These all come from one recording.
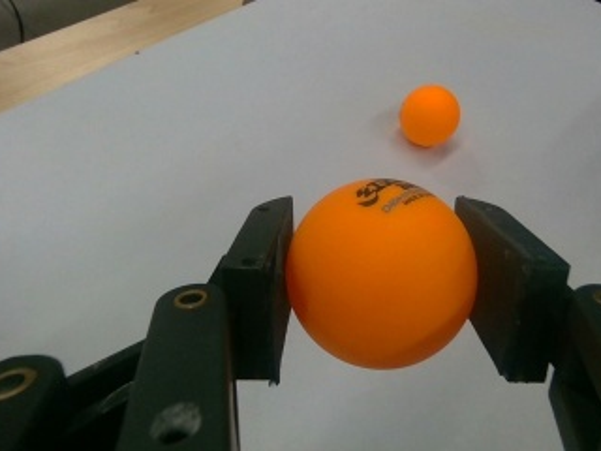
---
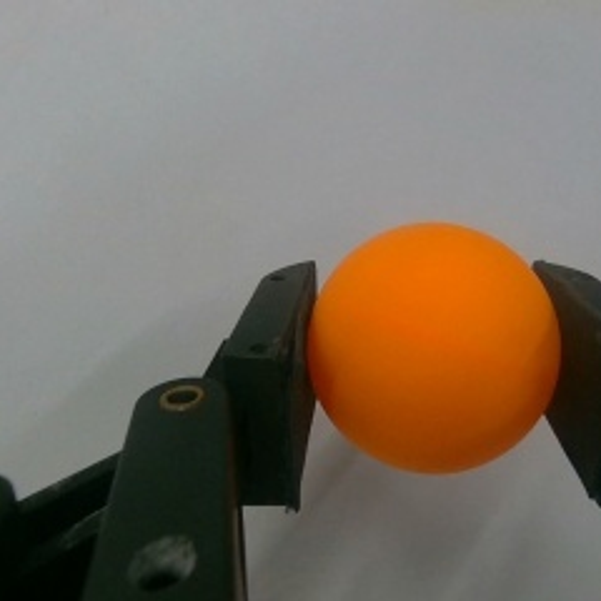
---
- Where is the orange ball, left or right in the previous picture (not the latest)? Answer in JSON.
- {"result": "right"}
